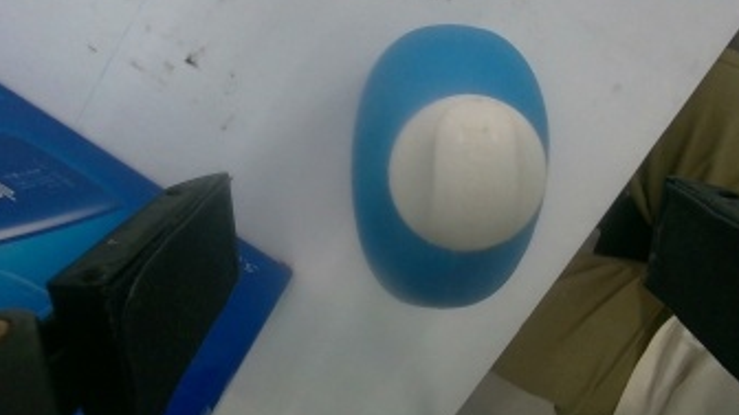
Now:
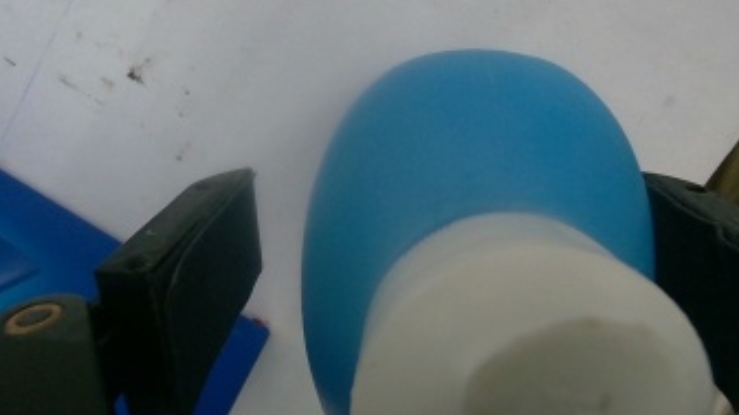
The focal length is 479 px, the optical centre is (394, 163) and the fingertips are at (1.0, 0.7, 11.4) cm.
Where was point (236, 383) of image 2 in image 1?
[259, 317]
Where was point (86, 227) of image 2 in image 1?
[147, 182]
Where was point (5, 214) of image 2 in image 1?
[90, 166]
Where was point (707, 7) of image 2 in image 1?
[646, 14]
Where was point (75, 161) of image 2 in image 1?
[140, 129]
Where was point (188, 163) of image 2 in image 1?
[231, 132]
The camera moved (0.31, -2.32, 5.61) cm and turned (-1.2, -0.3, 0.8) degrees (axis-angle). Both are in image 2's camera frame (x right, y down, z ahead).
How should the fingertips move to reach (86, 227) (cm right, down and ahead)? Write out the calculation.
In image 1: (147, 182)
Lens distortion: small
With the camera's turn undone = (147, 182) rotated by (1.2, 0.3, -0.8) degrees = (151, 175)
Disparity in x = 151 - 86 = 65 px
Pixels from centre = 151 - 394 = -243 px
Depth = (focal length * move right - pixels from centre * move ahead) / disparity = (479 * 0.31 - (-243) * 5.61) / 65 = (148.49 - (-1363.23)) / 65 = 1511.72 / 65 = 23.3 cm
Right of the camera = (x - centre x) * depth / focal length = (86 - 394) * 23.3 / 479 = -15.0 cm
Down from the camera = (y - centre y) * depth / focal length = (227 - 163) * 23.3 / 479 = 3.1 cm
Offset = (right, down, depth) - fingertips = (-15.0, 3.1, 23.3) - (1.0, 0.7, 11.4) = (-16.0, 2.4, 11.9) cm
If I closed now, would that point be between the fingertips? no
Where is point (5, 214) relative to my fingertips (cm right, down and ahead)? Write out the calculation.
In image 1: (90, 166)
Lens distortion: small
With the camera's turn undone = (90, 166) rotated by (1.2, 0.3, -0.8) degrees = (94, 160)
Disparity in x = 94 - 5 = 89 px
Pixels from centre = 94 - 394 = -300 px
Depth = (focal length * move right - pixels from centre * move ahead) / disparity = (479 * 0.31 - (-300) * 5.61) / 89 = (148.49 - (-1683)) / 89 = 1831.49 / 89 = 20.6 cm
Right of the camera ~ -16.9 cm
Down from the camera ~ 2.2 cm
Offset = (right, down, depth) - fingertips = (-16.9, 2.2, 20.6) - (1.0, 0.7, 11.4) = (-17.9, 1.5, 9.2) cm
If I closed now, would that point be between the fingertips? no
